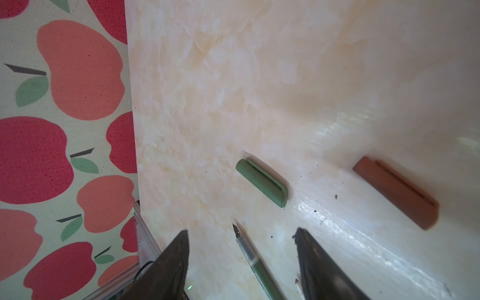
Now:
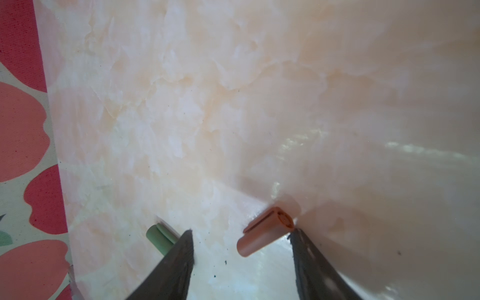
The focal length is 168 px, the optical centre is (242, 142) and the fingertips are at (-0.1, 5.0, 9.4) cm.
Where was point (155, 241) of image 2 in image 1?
[246, 173]
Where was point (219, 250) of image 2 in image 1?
[329, 184]
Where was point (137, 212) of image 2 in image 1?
[220, 148]
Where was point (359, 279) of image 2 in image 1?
out of view
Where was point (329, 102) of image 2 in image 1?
out of view
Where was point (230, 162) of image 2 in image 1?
[374, 79]
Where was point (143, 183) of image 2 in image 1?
[232, 119]
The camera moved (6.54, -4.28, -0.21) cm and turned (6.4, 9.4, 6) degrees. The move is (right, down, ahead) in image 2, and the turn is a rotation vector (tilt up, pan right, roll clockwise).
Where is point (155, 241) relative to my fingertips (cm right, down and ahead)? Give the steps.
Match in image 1: (246, 173)
Lens distortion: small
Corrected for the turn = (246, 173) rotated by (-6.4, -9.4, -6) degrees = (222, 194)
Shift in x = 222 - 155 = 67 px
Pixels from centre = 222 - 242 = -20 px
Depth = (focal length × move right - pixels from centre × move ahead) / shift = (168 × 6.54 - (-20) × (-0.21)) / 67 = (1098.72 - 4.2) / 67 = 1094.52 / 67 = 16.3 cm
Right of the camera ≈ -8.4 cm
Down from the camera ≈ 9.0 cm
From the fingertips = (right, down, depth) - fingertips = (-8.4, 9.0, 16.3) - (-0.1, 5.0, 9.4) = (-8.3, 4.0, 6.9) cm
Is that point where the fingertips would close? no
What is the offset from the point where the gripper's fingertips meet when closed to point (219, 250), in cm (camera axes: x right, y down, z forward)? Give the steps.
Match in image 1: (329, 184)
Lens distortion: small
Corrected for the turn = (329, 184) rotated by (-6.4, -9.4, -6) degrees = (303, 193)
Shift in x = 303 - 219 = 84 px
Pixels from centre = 303 - 242 = 61 px
Depth = (focal length × move right - pixels from centre × move ahead) / shift = (168 × 6.54 - 61 × (-0.21)) / 84 = (1098.72 - (-12.81)) / 84 = 1111.53 / 84 = 13.2 cm
Right of the camera ≈ -1.8 cm
Down from the camera ≈ 8.0 cm
From the fingertips = (right, down, depth) - fingertips = (-1.8, 8.0, 13.2) - (-0.1, 5.0, 9.4) = (-1.7, 3.0, 3.8) cm
Is that point where the fingertips would close? no
